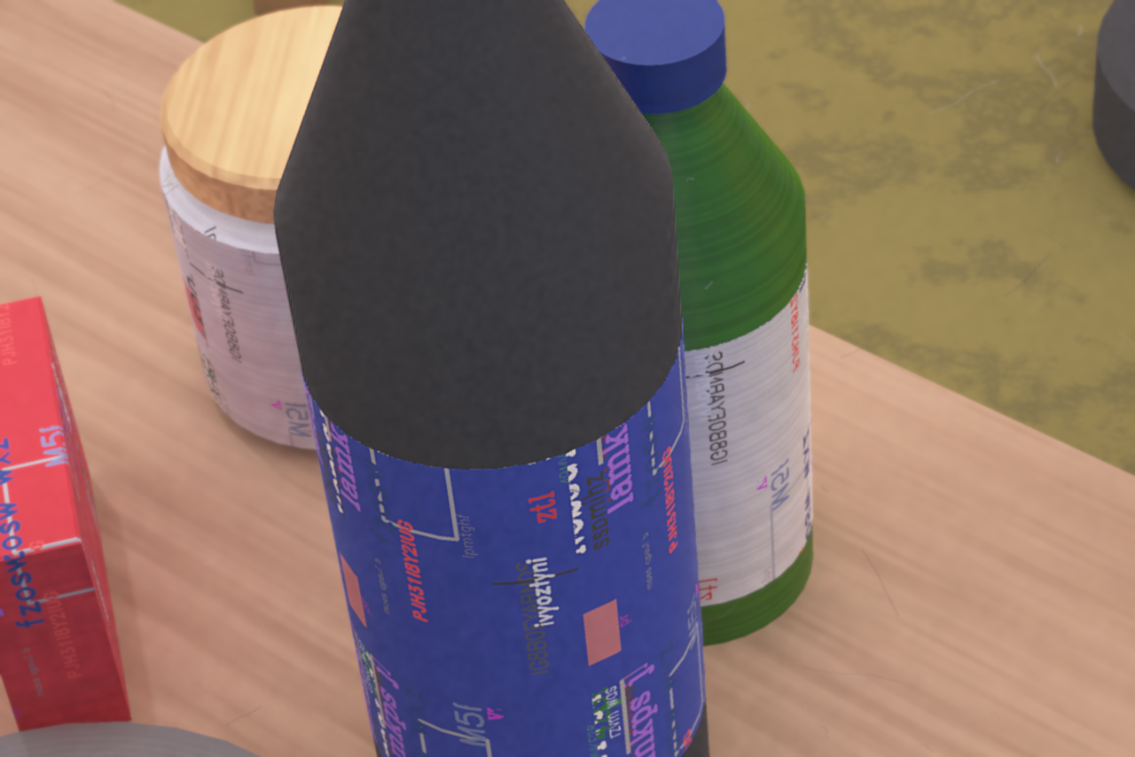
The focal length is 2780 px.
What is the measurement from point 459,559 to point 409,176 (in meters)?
0.09

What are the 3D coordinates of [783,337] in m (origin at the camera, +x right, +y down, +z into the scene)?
(0.049, -0.009, 0.630)

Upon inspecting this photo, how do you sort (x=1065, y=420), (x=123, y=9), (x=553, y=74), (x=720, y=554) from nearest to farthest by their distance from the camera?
(x=553, y=74) < (x=720, y=554) < (x=1065, y=420) < (x=123, y=9)

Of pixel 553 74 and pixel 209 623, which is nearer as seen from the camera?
pixel 553 74

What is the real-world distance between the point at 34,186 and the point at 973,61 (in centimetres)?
28.7

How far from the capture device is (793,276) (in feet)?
2.04

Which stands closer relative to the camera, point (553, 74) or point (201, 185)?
point (553, 74)

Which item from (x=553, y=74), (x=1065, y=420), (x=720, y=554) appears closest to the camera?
(x=553, y=74)

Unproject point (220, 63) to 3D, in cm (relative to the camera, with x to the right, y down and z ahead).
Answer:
(-8.9, -8.1, 71.6)

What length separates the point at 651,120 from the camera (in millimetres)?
596

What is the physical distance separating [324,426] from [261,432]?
203 mm

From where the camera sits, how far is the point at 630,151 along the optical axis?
51.0 cm

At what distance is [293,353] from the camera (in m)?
0.71

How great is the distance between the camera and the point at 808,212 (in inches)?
31.58

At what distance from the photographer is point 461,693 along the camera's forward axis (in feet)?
1.87

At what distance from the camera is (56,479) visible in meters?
0.65

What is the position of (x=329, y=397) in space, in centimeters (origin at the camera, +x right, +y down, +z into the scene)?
(-4.5, 0.4, 53.1)

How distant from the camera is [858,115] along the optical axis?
2.731 ft

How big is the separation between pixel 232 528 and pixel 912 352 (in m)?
0.19

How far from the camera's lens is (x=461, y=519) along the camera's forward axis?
0.53 metres

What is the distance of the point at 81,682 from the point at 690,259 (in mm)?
186
